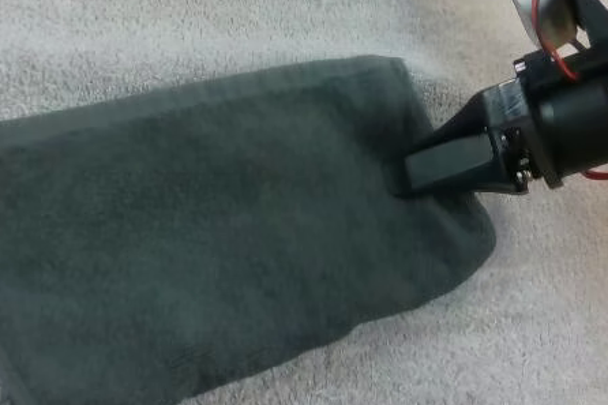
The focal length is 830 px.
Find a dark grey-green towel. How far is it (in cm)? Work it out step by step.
Location: (149, 248)
Edge pixels: (155, 92), (265, 366)
Span in pixels = √((265 − 155)² + (366 − 92)²) = 295 px
Physical span ≈ 14.4 cm
Distance from the camera = focal length × physical span ÷ span in pixels = 830 × 14.4 ÷ 295 = 40.5 cm
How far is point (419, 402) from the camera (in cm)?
43.8
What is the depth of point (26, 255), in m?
0.342
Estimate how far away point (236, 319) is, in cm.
38.8
